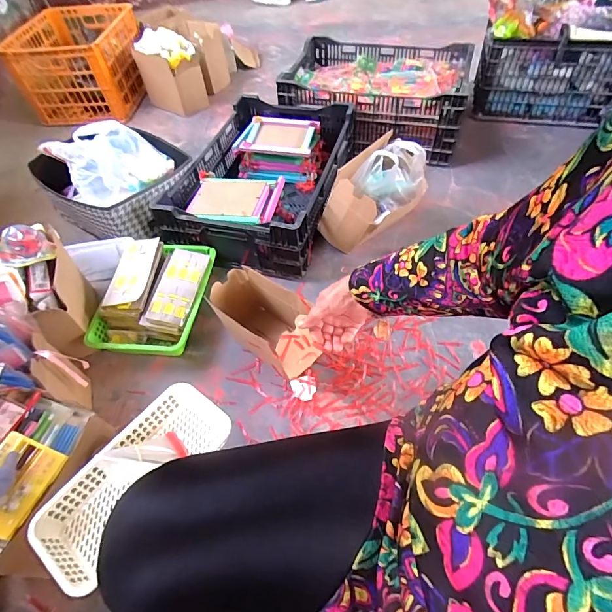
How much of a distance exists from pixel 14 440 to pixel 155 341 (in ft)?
1.32

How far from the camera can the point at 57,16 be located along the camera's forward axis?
189.9 centimetres

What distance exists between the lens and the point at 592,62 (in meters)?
1.28

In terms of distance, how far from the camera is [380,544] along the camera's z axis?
12.22 inches

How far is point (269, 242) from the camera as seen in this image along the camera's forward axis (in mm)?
963

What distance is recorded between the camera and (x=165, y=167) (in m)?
1.12

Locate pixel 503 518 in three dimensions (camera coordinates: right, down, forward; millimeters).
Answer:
(89, 96, 173)

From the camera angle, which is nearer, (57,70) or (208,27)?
(57,70)

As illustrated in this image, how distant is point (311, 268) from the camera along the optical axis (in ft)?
3.57

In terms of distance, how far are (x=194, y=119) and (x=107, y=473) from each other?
1529mm

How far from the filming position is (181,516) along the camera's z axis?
1.045 ft

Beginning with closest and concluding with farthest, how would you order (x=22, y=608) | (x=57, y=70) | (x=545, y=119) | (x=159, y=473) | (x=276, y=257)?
1. (x=159, y=473)
2. (x=22, y=608)
3. (x=276, y=257)
4. (x=545, y=119)
5. (x=57, y=70)

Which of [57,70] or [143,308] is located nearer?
[143,308]

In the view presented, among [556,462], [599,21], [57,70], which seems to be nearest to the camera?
[556,462]

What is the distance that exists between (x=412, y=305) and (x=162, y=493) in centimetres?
34.3

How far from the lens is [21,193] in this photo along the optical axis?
1.48 meters

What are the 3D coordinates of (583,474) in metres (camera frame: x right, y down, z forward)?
(0.111, 0.068, 0.154)

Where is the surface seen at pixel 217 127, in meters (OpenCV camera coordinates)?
(-0.367, -0.740, 1.593)

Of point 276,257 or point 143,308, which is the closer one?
point 143,308

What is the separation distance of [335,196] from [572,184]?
2.665 ft

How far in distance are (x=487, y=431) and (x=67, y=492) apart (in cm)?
56.7

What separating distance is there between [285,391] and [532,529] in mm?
705

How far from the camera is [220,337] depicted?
953 mm
